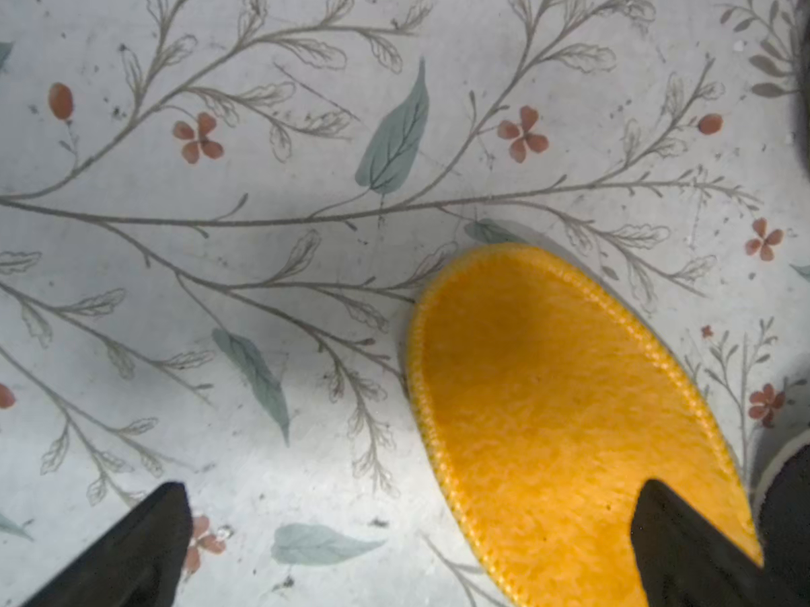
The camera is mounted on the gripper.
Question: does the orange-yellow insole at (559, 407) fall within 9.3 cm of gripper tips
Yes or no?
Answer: Yes.

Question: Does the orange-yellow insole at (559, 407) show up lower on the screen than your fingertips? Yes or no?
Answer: No.

